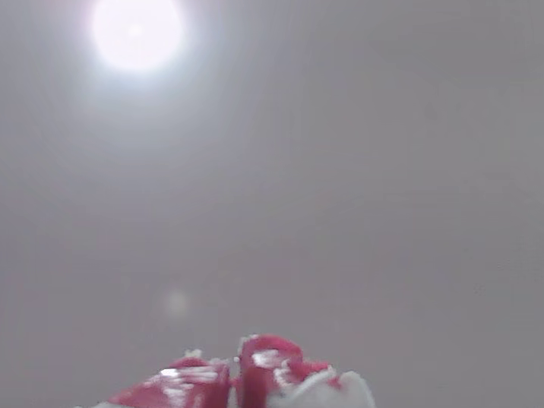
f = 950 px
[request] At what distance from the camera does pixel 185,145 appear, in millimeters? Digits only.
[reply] 706
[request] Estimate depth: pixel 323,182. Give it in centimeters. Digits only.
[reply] 71.8
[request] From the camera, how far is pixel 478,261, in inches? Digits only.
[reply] 28.6
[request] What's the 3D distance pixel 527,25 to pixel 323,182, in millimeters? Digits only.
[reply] 241
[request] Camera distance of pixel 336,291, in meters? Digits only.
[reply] 0.703
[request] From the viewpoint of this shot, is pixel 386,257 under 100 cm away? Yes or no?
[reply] yes
